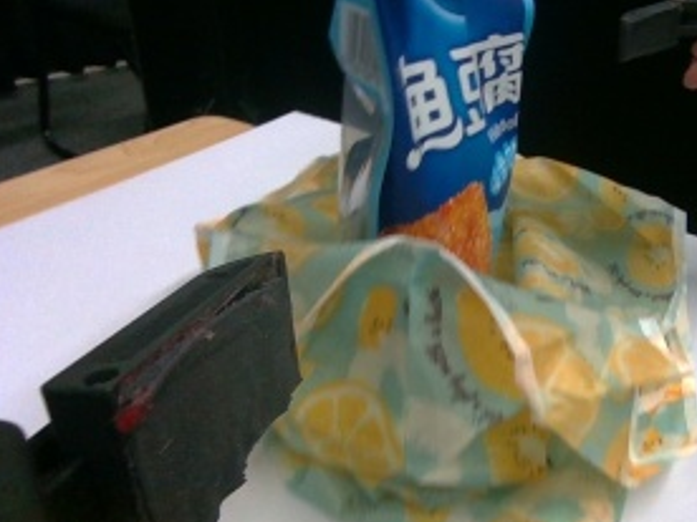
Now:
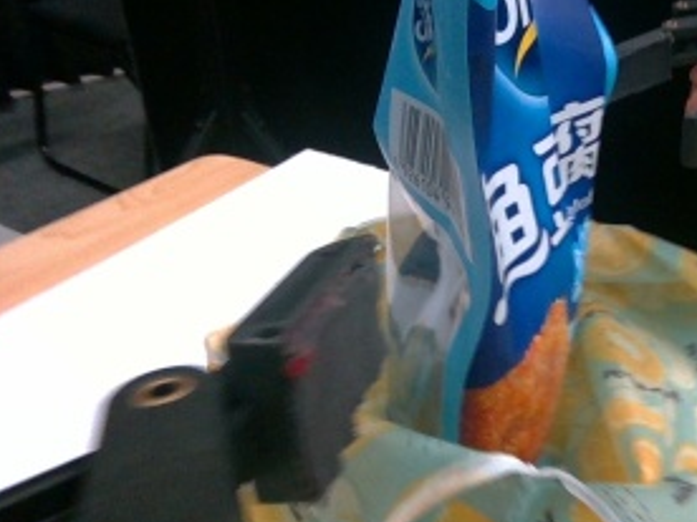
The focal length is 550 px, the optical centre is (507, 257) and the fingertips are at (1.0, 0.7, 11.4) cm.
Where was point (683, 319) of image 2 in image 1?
[609, 244]
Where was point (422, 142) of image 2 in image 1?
[361, 37]
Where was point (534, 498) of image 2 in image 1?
[420, 265]
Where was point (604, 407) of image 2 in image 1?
[518, 282]
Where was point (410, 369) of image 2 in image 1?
[349, 232]
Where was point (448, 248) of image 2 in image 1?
[374, 109]
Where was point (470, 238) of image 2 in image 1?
[387, 99]
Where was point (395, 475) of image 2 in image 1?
[327, 272]
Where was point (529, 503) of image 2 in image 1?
[416, 269]
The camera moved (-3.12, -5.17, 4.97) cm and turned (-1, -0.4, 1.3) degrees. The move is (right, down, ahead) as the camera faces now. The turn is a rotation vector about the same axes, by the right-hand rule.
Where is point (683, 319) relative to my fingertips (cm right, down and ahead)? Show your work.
Match in image 1: (609, 244)
Lens distortion: small
With the camera's turn undone = (609, 244) rotated by (1, 0.4, -1.3) degrees = (613, 232)
Disparity in y = 232 - 319 = -87 px
Pixels from centre = 232 - 257 = -25 px
Depth = (focal length × move down - pixels from centre × move ahead) / disparity = (550 × (-5.17) - (-25) × 4.97) / (-87) = (-2843.5 - (-124.25)) / (-87) = -2719.25 / (-87) = 31.3 cm
Right of the camera = (x - centre x) × depth / focal length = (683 - 507) × 31.3 / 550 = 10.0 cm
Down from the camera = (y - centre y) × depth / focal length = (319 - 257) × 31.3 / 550 = 3.5 cm
Offset = (right, down, depth) - fingertips = (10.0, 3.5, 31.3) - (1.0, 0.7, 11.4) = (9.0, 2.8, 19.9) cm
Between the fingers? no
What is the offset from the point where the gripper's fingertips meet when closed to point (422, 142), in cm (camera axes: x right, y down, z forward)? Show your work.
Match in image 1: (361, 37)
Lens distortion: small
With the camera's turn undone = (361, 37) rotated by (1, 0.4, -1.3) degrees = (359, 30)
Disparity in y = 30 - 142 = -112 px
Pixels from centre = 30 - 257 = -227 px
Depth = (focal length × move down - pixels from centre × move ahead) / disparity = (550 × (-5.17) - (-227) × 4.97) / (-112) = (-2843.5 - (-1128.19)) / (-112) = -1715.31 / (-112) = 15.3 cm
Right of the camera = (x - centre x) × depth / focal length = (422 - 507) × 15.3 / 550 = -2.4 cm
Down from the camera = (y - centre y) × depth / focal length = (142 - 257) × 15.3 / 550 = -3.2 cm
Offset = (right, down, depth) - fingertips = (-2.4, -3.2, 15.3) - (1.0, 0.7, 11.4) = (-3.4, -3.9, 3.9) cm
Between the fingers? no
